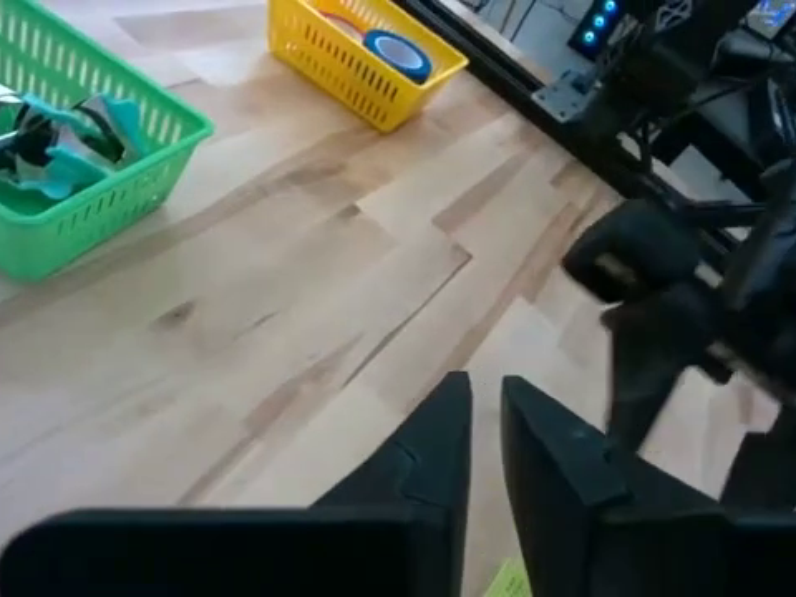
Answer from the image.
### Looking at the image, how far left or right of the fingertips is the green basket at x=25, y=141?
For the green basket at x=25, y=141: 0.231 metres to the left.

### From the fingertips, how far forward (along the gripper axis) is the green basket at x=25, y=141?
Approx. 0.199 metres.

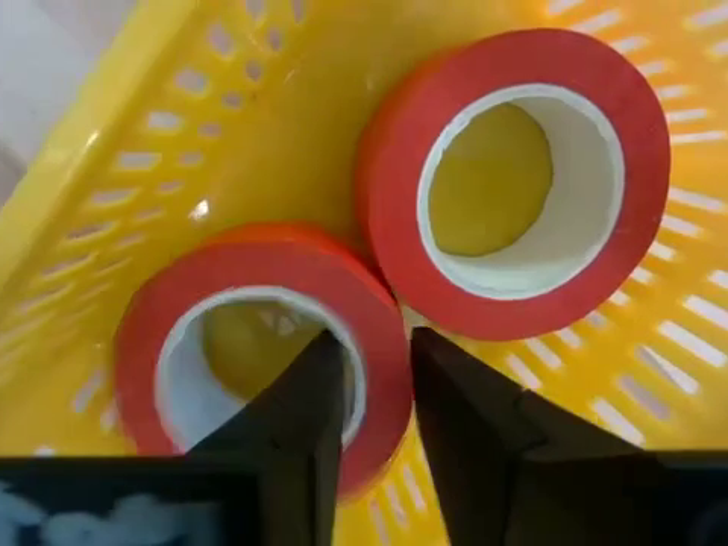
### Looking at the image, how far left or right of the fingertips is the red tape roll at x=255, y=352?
For the red tape roll at x=255, y=352: 0.032 metres to the left.

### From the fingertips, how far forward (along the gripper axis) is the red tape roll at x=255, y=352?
Approx. 0.016 metres.

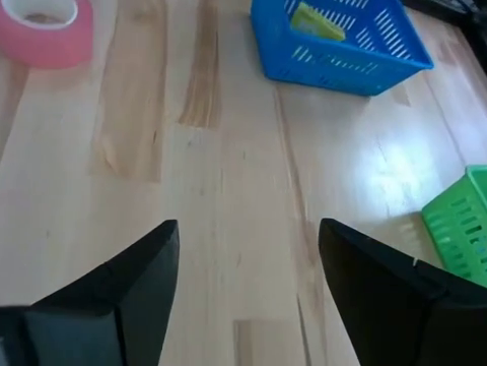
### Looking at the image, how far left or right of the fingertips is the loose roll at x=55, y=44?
For the loose roll at x=55, y=44: 0.116 metres to the left.

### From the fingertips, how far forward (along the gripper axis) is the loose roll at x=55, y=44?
Approx. 0.124 metres.

